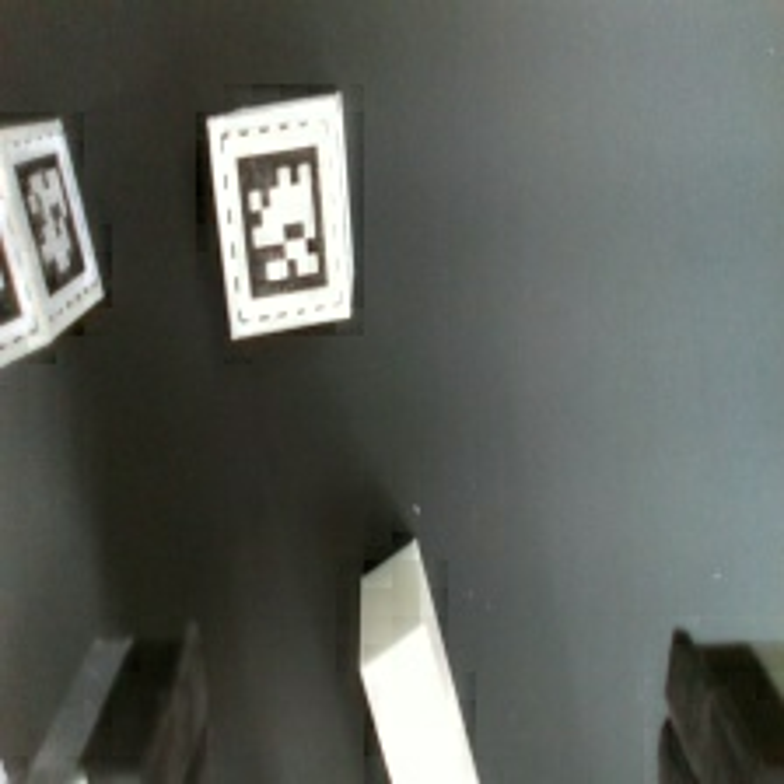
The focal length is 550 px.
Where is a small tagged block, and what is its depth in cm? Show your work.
Location: (278, 169)
Edges: (217, 223), (346, 210)
Apparent span = sqrt((346 - 217)^2 + (223 - 210)^2) = 130 px
Real span ≈ 3.2 cm
Depth = focal length * real span / apparent span = 550 * 3.2 / 130 = 13.5 cm
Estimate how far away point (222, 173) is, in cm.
13.5
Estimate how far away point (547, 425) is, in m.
0.182
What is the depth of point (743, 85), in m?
0.166
